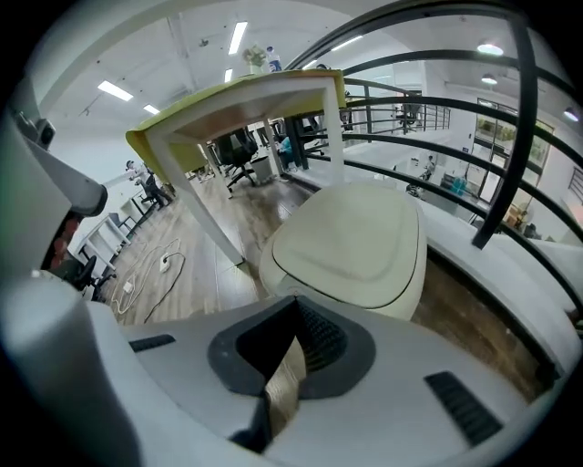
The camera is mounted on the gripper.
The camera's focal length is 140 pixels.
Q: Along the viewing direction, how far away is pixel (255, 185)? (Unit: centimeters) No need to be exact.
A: It's roughly 165 cm from the lens.
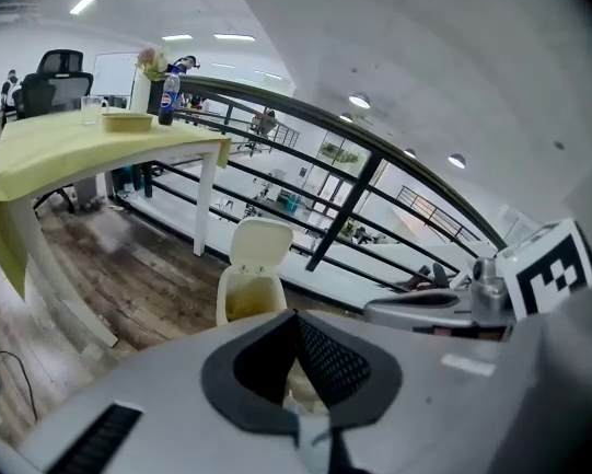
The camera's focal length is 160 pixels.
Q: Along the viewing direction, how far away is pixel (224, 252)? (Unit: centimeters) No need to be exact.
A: It's roughly 102 cm from the lens.
